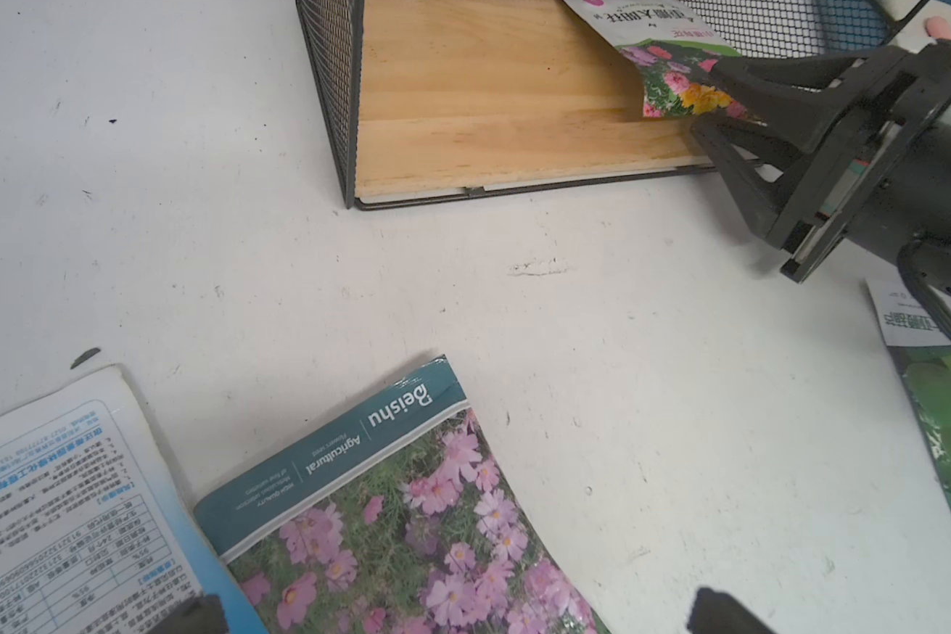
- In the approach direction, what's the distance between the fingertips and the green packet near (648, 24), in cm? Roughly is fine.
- approx. 35 centimetres
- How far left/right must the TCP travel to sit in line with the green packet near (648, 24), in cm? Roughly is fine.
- 16 centimetres to the right
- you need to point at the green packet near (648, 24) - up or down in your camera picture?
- up
